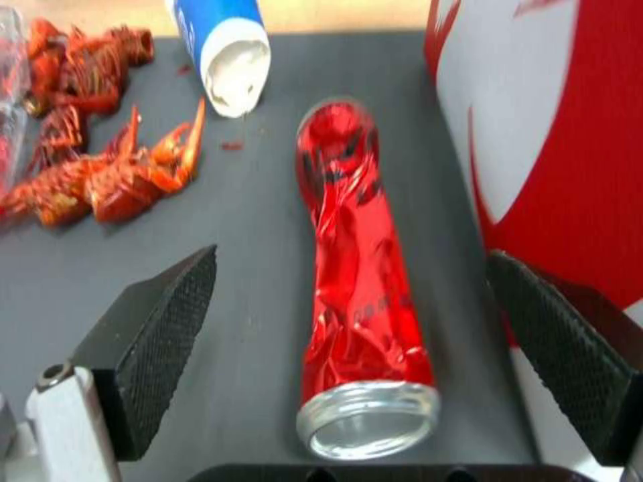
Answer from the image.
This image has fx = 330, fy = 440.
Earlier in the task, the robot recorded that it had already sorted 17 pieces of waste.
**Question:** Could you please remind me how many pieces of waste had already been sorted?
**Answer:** 17 pieces

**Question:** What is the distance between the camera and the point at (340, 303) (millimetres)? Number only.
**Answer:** 122

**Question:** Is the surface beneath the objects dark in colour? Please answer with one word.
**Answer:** Yes

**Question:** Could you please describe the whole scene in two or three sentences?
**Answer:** Several items rest on a dark grey surface between the two black pads of a gripper, with a crumpled, shiny red can in the middle. Reddish-orange crayfish or their shells lie at the upper left, near a blue and white paper cup on its side. A large red and white object stands along the right side.

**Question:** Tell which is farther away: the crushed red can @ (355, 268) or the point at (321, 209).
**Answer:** point at (321, 209)

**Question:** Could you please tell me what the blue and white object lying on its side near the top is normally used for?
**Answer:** It looks like a paper cup, which is normally used for holding drinks.

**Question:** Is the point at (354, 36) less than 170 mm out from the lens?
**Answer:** No

